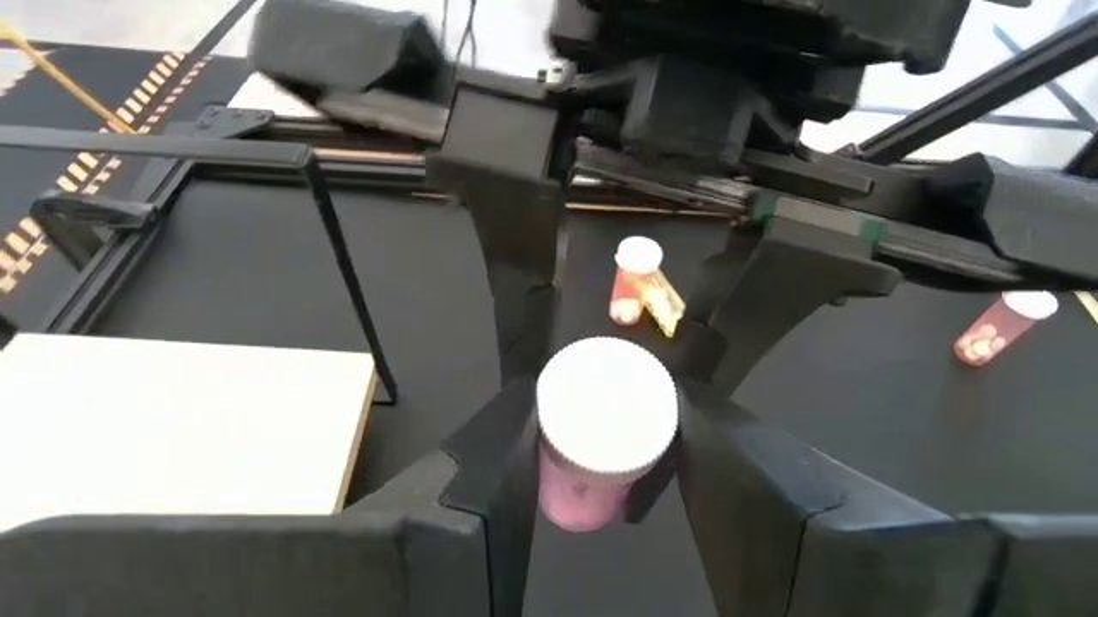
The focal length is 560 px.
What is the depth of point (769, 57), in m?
0.110
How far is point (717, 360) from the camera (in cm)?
13.5
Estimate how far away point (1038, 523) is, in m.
0.035
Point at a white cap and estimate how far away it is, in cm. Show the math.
Position in the image: (608, 395)
Opposite edges: (607, 338), (607, 480)
Span in the image = 480 - 338 = 142 px
True span ≈ 2.8 cm
Distance from the camera = focal length * true span / span in the image = 560 * 2.8 / 142 = 11.0 cm
